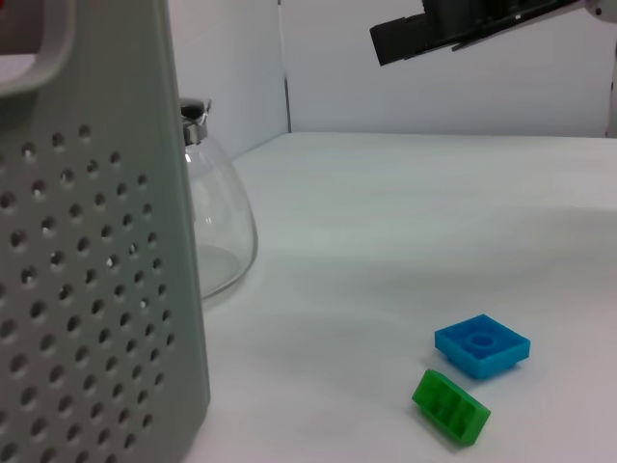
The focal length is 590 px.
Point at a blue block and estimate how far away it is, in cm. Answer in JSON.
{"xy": [478, 344], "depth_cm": 28.3}
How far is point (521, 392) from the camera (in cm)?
26.8
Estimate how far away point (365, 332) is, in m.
0.323
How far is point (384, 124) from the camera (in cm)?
76.8
